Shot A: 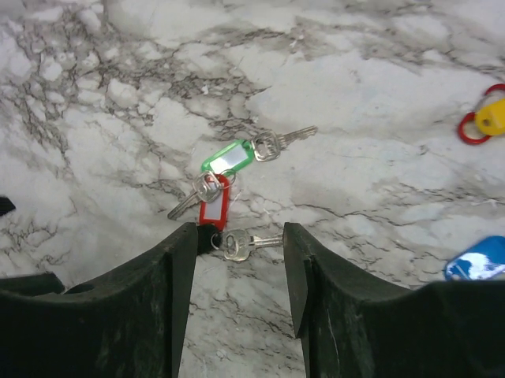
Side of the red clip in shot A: right.
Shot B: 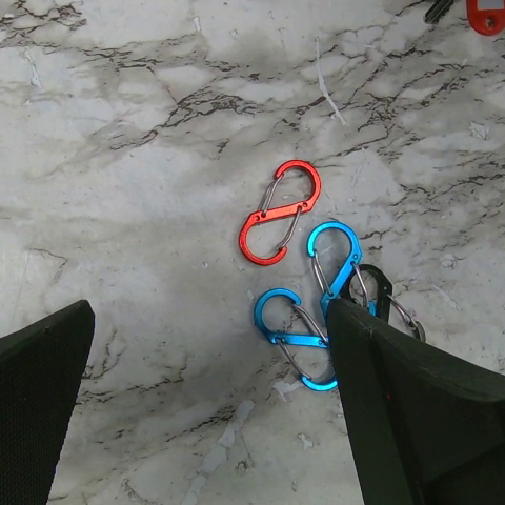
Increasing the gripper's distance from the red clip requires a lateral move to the left.
